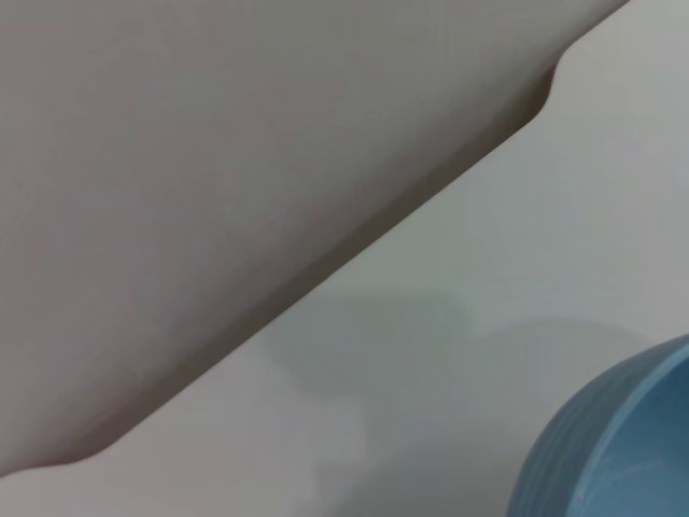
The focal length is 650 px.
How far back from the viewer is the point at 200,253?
12.61 inches

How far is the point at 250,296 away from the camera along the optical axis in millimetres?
376

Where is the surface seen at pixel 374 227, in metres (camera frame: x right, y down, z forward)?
(0.023, -0.021, 0.413)

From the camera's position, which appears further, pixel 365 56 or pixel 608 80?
pixel 608 80

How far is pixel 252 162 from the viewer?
29.8 cm

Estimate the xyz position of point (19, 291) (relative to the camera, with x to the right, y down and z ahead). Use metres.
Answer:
(-0.126, 0.012, 0.264)

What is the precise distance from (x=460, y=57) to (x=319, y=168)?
0.097 meters

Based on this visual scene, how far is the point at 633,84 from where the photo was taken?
39.2cm

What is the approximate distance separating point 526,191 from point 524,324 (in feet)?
0.265

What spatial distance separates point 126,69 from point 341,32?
96 millimetres

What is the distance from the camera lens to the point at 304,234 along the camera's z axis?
0.369 m

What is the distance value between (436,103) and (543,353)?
14.7 cm

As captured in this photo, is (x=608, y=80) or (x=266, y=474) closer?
(x=266, y=474)

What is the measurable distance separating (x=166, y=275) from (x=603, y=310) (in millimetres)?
216

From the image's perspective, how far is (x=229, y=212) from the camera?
31.3 cm

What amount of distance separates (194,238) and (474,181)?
0.164 metres

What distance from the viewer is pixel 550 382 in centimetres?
31.7

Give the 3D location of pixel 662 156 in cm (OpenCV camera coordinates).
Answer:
(18.0, -5.8, 36.6)

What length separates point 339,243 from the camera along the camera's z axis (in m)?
0.399

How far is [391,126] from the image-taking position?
0.352 metres

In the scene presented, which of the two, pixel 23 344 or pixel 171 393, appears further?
pixel 171 393
